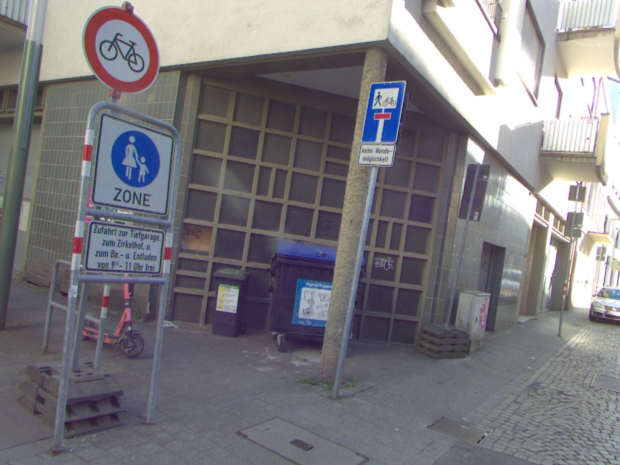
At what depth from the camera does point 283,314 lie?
622 centimetres

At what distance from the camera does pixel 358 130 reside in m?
5.18

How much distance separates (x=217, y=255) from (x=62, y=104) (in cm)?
438

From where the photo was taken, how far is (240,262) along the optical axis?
23.8 ft

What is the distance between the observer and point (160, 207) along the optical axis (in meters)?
3.50

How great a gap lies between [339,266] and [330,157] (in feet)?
6.65

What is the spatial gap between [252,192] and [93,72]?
3.96 metres

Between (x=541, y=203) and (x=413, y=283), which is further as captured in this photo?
(x=541, y=203)

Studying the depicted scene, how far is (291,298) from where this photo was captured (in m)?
6.24

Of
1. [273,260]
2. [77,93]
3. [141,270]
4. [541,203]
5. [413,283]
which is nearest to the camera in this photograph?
[141,270]

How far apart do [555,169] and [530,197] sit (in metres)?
1.51

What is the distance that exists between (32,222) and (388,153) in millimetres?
7456

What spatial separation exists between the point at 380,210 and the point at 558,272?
1688cm

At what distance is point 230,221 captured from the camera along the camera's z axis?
731 centimetres

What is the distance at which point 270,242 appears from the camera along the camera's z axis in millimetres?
7398

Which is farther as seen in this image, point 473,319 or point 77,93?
point 77,93

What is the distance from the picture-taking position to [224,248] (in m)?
7.29

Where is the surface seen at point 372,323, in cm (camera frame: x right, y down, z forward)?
(103, 142, 765)

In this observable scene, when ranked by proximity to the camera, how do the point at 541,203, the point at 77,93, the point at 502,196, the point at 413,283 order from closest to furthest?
1. the point at 413,283
2. the point at 77,93
3. the point at 502,196
4. the point at 541,203

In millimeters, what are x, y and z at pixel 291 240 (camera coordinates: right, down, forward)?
(-259, 109, 6685)

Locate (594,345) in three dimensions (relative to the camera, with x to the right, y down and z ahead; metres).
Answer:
(6.94, 2.66, 11.07)

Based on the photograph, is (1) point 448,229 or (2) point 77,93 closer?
(1) point 448,229

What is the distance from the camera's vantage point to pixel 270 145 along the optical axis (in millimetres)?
7345
